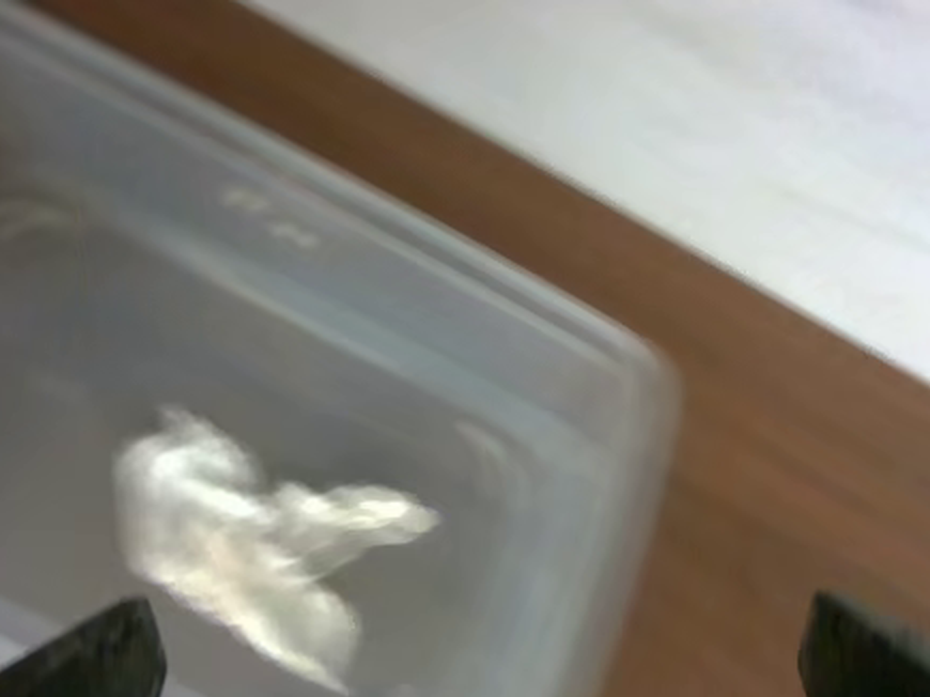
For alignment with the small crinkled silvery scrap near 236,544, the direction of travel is left.
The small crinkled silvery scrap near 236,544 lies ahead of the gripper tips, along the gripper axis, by 148 millimetres.
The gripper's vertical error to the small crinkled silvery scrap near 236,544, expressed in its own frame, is 104 millimetres down.
